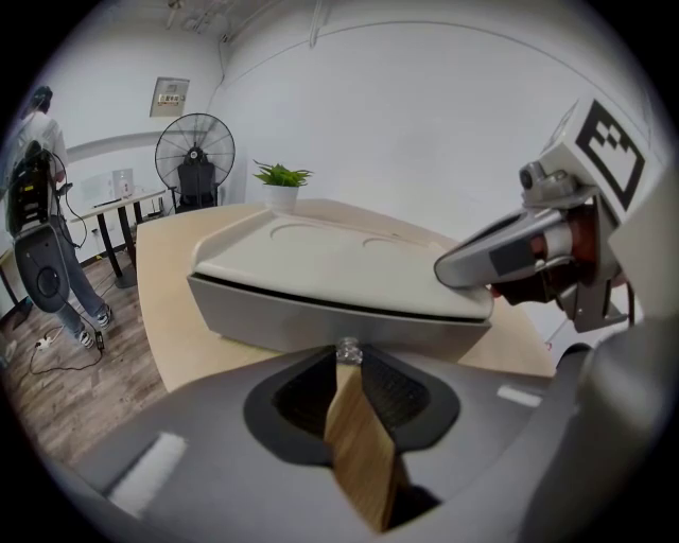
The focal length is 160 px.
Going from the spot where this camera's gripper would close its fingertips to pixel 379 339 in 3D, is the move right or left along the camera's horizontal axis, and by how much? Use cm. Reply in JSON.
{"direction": "right", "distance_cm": 2.1}

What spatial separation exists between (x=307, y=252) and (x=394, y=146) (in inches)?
37.26

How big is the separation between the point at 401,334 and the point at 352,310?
0.04 m

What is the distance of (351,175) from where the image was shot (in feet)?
3.01

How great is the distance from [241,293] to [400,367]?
4.50 inches

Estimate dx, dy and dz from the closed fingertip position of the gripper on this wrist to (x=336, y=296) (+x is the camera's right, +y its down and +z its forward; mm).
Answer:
(-11, -34, 0)

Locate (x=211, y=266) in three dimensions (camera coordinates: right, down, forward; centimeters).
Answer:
(-8.7, -0.2, 9.0)

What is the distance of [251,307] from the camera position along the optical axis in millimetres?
109

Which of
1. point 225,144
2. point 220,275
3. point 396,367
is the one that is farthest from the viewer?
point 225,144

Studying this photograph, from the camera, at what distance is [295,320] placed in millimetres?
112

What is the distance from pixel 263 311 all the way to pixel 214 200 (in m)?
2.54

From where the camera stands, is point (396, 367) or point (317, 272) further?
point (317, 272)

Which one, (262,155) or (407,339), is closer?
(407,339)

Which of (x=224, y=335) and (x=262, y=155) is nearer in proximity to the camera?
(x=224, y=335)

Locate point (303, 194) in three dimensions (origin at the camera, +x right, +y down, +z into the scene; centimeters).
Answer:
(-29.1, -57.7, 114.7)

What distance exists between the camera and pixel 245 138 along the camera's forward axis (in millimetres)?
1236

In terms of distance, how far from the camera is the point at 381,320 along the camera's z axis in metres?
0.11

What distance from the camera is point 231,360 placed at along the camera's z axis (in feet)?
0.35

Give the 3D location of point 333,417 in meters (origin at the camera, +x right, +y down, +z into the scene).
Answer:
(-0.006, 0.104, 0.088)

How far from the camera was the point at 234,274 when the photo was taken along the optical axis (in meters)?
0.11

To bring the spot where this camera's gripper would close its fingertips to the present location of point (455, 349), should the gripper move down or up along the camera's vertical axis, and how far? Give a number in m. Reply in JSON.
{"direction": "down", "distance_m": 0.021}

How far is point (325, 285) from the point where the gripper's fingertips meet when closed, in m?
0.05

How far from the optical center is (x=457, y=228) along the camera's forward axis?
0.74 meters

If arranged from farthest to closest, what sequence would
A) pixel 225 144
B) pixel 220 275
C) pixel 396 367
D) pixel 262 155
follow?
1. pixel 225 144
2. pixel 262 155
3. pixel 220 275
4. pixel 396 367

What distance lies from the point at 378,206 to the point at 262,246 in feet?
3.00

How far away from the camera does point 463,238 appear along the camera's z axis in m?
0.74

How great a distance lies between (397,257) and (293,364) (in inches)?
5.36
